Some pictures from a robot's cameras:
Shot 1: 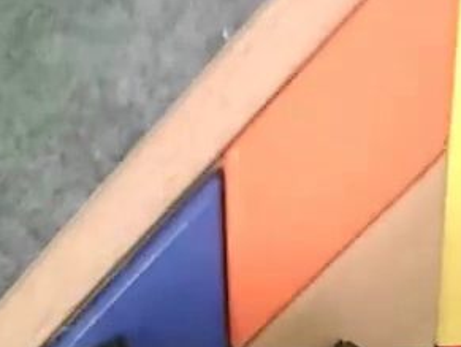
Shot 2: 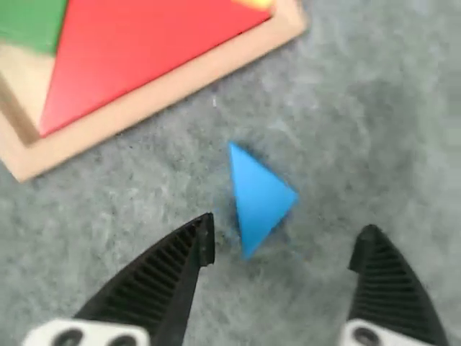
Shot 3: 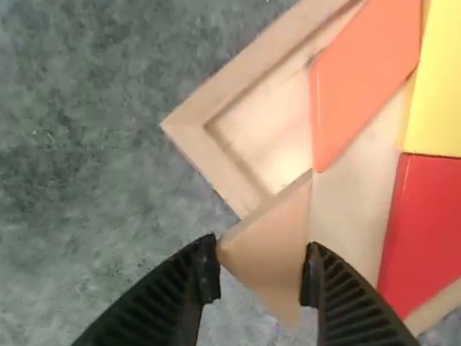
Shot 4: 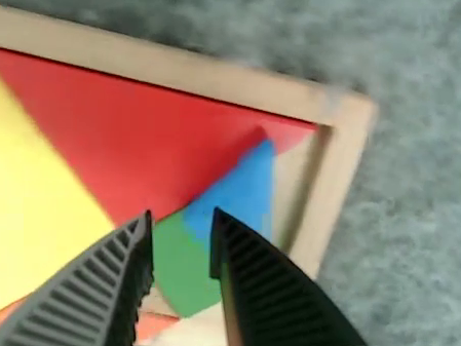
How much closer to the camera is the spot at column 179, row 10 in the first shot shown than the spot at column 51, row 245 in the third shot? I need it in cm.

4.2 cm

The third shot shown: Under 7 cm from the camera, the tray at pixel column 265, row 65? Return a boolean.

false

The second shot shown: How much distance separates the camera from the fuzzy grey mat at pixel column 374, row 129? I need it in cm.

14.4 cm

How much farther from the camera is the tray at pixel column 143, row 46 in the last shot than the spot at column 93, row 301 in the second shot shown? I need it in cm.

4.5 cm

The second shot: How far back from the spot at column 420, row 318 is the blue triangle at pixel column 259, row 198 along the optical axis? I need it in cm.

5.2 cm

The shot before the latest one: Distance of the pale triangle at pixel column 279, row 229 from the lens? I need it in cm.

11.6 cm

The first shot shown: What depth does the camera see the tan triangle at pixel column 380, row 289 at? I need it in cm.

11.9 cm

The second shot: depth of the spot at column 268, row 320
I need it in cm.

14.9 cm

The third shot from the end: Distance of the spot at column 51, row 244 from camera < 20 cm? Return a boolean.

true

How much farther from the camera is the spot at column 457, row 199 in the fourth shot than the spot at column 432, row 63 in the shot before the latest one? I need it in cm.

2.1 cm

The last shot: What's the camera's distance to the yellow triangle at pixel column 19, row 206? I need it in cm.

14.2 cm

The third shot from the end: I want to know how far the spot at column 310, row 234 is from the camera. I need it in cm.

14.5 cm

